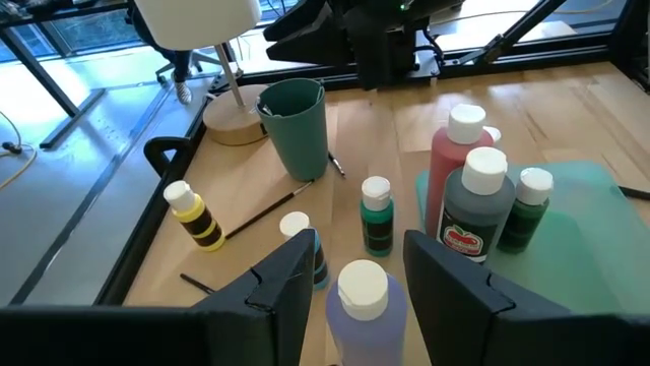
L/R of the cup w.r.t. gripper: left
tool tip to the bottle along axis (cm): 4.2
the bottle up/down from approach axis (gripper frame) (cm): 6.0 down
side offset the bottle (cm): 0.8 right
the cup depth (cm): 38.5
